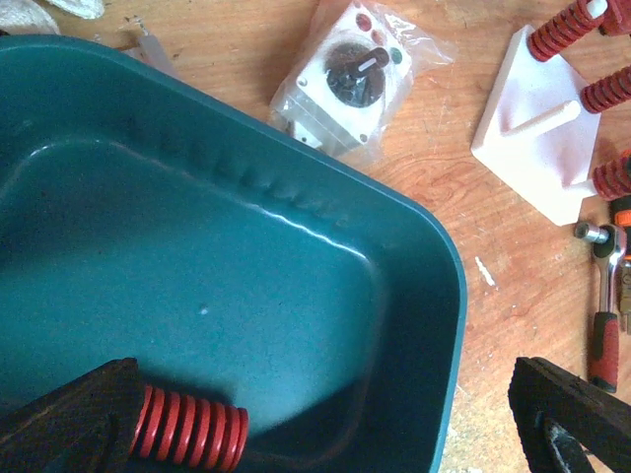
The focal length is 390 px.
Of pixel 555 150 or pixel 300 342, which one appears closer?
pixel 300 342

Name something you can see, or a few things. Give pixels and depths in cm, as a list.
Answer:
- teal bin (297,297): 23.2 cm
- red spring (188,434): 16.9 cm

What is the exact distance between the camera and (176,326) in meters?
0.202

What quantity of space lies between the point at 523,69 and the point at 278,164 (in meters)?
0.285

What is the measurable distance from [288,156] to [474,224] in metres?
0.188

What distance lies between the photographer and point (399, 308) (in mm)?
237

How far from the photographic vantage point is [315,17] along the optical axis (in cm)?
26.2

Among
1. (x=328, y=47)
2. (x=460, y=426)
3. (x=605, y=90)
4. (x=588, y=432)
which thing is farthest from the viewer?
(x=605, y=90)

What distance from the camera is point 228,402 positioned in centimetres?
20.6

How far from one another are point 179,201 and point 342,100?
0.363 ft

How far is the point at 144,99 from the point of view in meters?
0.169

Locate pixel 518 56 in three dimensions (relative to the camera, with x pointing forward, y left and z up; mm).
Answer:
(349, -180, 169)

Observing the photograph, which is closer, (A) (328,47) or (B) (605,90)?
(A) (328,47)

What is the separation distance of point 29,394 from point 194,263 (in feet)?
0.307

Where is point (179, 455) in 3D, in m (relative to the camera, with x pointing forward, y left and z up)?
(0.168, 0.063, -0.095)

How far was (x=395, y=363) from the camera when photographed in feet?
0.733

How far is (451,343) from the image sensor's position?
0.648ft

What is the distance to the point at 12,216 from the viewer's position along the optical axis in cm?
18.1
